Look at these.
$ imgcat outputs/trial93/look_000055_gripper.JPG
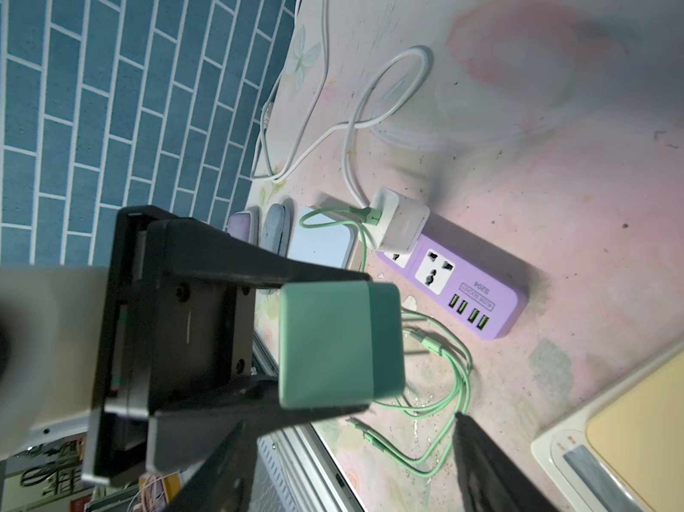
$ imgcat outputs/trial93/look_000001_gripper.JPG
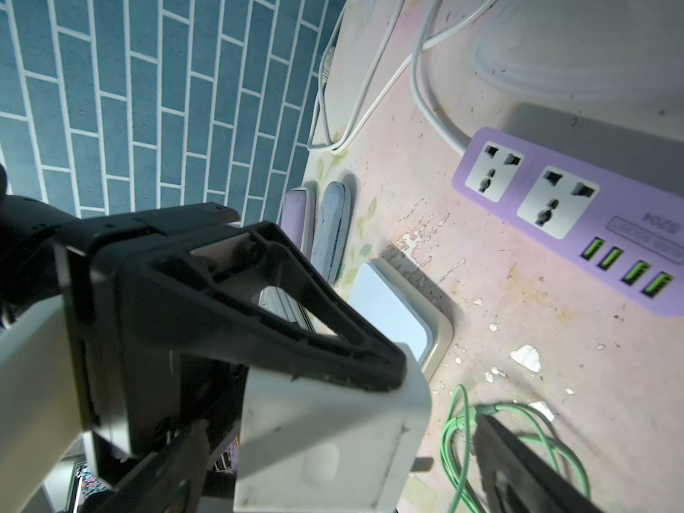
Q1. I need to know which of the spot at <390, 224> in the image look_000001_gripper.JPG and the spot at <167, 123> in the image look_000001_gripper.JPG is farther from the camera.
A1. The spot at <167, 123> in the image look_000001_gripper.JPG sits farther back.

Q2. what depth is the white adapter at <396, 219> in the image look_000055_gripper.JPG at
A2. It's roughly 273 millimetres from the lens.

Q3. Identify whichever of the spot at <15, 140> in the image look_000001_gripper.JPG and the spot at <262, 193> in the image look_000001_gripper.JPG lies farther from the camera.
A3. It would be the spot at <262, 193> in the image look_000001_gripper.JPG.

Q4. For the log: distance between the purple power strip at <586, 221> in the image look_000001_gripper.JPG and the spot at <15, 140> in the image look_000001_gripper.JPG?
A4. 702 millimetres

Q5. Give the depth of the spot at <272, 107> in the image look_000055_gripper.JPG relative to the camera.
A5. Depth: 631 millimetres.

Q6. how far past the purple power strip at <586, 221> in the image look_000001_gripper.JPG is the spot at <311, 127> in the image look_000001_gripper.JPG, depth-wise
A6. Estimated 401 millimetres.

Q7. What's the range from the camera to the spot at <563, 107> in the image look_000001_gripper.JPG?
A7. It's roughly 213 millimetres from the lens.

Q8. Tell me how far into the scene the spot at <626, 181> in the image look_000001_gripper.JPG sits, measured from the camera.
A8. The depth is 159 millimetres.

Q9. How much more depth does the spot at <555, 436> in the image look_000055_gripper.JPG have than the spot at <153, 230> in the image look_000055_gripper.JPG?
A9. The spot at <555, 436> in the image look_000055_gripper.JPG sits 118 millimetres further back.

